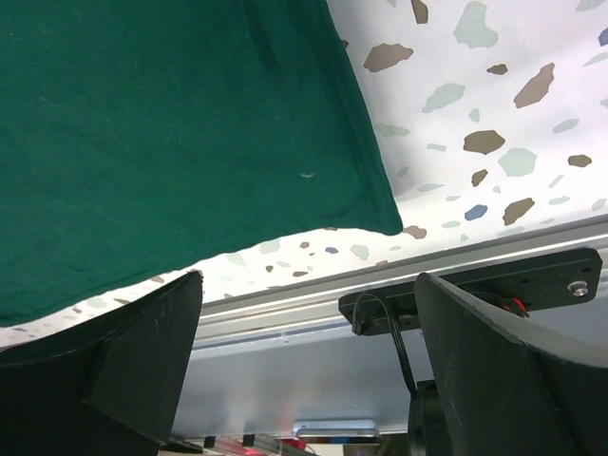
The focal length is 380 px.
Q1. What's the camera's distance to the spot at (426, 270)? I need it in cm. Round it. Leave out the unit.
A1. 29

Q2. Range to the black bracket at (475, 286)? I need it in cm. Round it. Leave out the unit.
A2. 29

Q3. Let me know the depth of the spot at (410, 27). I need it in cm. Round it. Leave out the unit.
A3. 15

